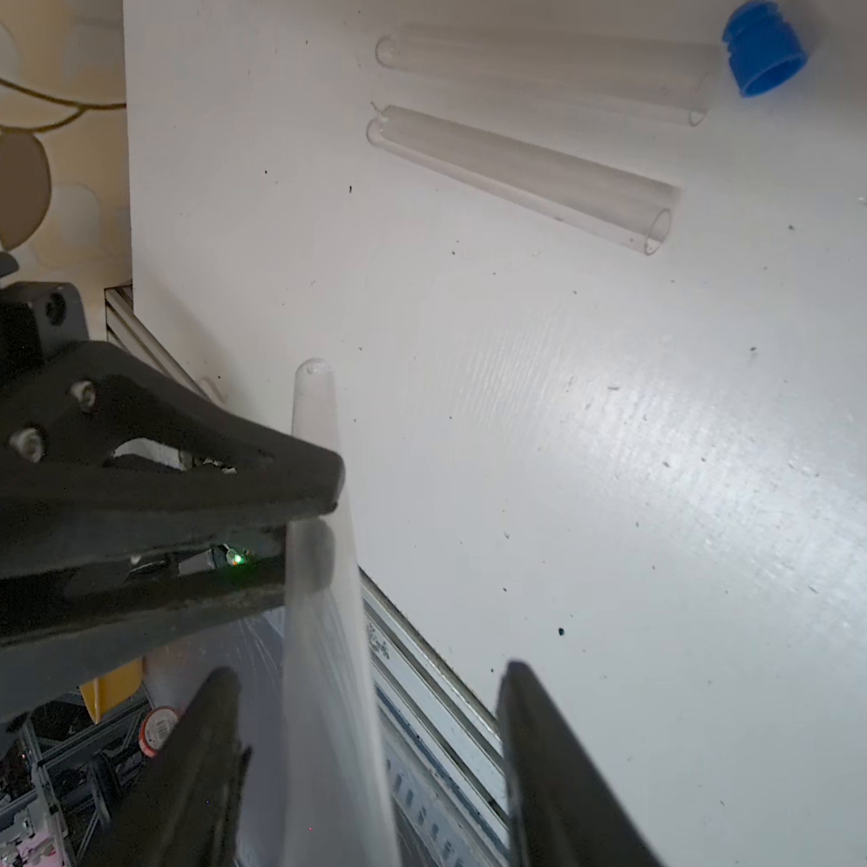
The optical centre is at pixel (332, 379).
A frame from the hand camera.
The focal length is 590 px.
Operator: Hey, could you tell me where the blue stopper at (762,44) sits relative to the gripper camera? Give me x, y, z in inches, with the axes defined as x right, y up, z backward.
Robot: [4.3, 3.2, -6.2]
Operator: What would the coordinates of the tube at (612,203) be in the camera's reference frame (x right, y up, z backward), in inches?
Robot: [3.6, 2.2, -8.2]
